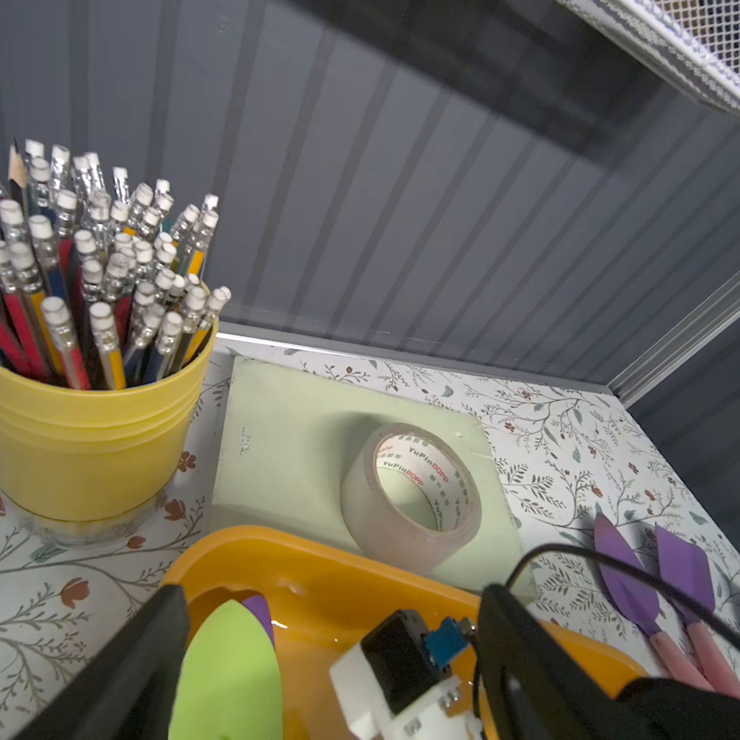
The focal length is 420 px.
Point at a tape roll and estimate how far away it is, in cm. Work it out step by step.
Position in the image: (402, 448)
Edge pixels: (354, 539), (458, 458)
Apparent size = √((458 − 354)² + (539 − 458)²) = 132 px
Actual size ≈ 10.4 cm
Distance = focal length × actual size ÷ apparent size = 420 × 10.4 ÷ 132 = 33.1 cm
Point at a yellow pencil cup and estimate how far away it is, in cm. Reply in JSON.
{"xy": [81, 451], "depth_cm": 19.1}
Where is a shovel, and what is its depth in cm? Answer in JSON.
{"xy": [682, 559], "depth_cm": 47.2}
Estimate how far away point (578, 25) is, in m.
0.350
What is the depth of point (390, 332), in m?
0.563
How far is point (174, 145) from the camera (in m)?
0.354
